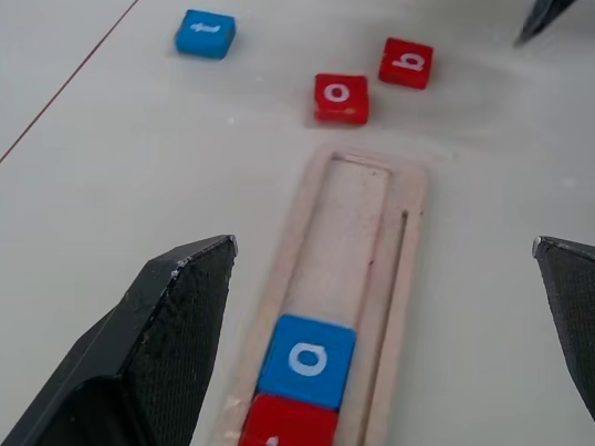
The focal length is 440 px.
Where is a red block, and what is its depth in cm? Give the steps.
Position in the image: (406, 63)
Edge pixels: (383, 58), (430, 69)
Apparent size = sqrt((430 - 383)**2 + (69 - 58)**2) = 48 px
Actual size ~ 2.9 cm
Depth = focal length * actual size / apparent size = 440 * 2.9 / 48 = 26.6 cm
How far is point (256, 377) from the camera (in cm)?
16.1
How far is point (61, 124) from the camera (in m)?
0.227
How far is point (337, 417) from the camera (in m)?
0.157
